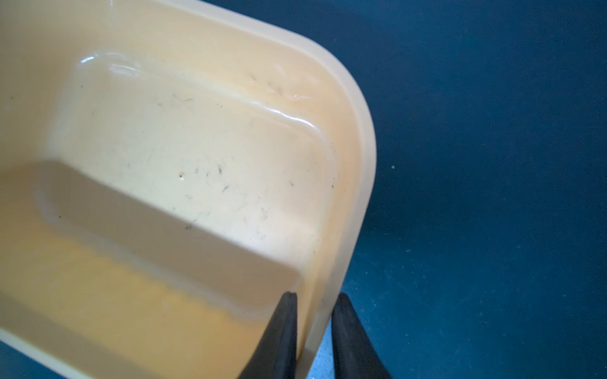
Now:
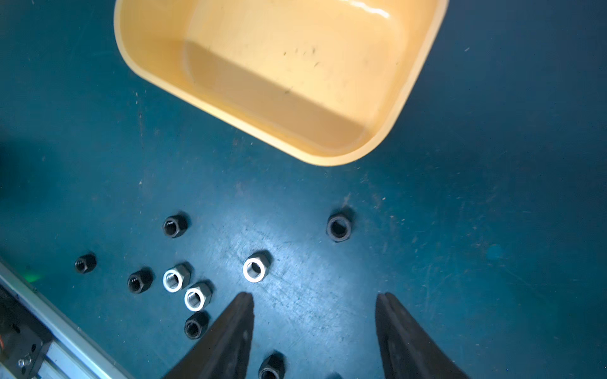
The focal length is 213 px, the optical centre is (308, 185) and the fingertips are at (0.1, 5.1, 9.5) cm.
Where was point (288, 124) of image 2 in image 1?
[194, 273]
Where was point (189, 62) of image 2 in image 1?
[49, 190]
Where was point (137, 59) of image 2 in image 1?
out of view
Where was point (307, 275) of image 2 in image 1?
out of view
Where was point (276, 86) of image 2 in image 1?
[172, 219]
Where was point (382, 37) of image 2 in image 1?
[310, 152]
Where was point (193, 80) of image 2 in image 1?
[53, 215]
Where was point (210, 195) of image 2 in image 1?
out of view
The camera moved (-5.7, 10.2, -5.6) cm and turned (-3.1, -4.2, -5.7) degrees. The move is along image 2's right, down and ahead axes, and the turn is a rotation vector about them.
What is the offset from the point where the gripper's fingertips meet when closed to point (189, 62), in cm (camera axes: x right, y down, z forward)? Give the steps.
Match in image 1: (49, 190)
Lens distortion: small
Without the rotation = (49, 190) rotated by (3.1, 4.2, 5.7) degrees = (85, 155)
Shift in x = 85 - 189 = -104 px
Pixels from centre = 85 - 308 = -223 px
Depth = (focal length * move right - pixels from centre * move ahead) / shift = (213 * (-5.7) - (-223) * (-5.6)) / (-104) = (-1214.1 - 1248.8) / (-104) = -2462.9 / (-104) = 23.7 cm
Right of the camera ≈ -13.3 cm
Down from the camera ≈ -12.8 cm
Offset = (right, down, depth) - fingertips = (-13.3, -12.8, 23.7) - (0.1, 5.1, 9.5) = (-13.4, -17.9, 14.2) cm
Would closing now pinch that exact spot? no
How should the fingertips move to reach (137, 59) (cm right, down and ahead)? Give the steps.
Match in image 1: out of view, so can't triangulate
Estimated depth ≈ 17.5 cm
Right of the camera ≈ -14.1 cm
Down from the camera ≈ -9.7 cm
Offset = (right, down, depth) - fingertips = (-14.1, -9.7, 17.5) - (0.1, 5.1, 9.5) = (-14.2, -14.8, 8.0) cm
Would closing now pinch that exact spot? no
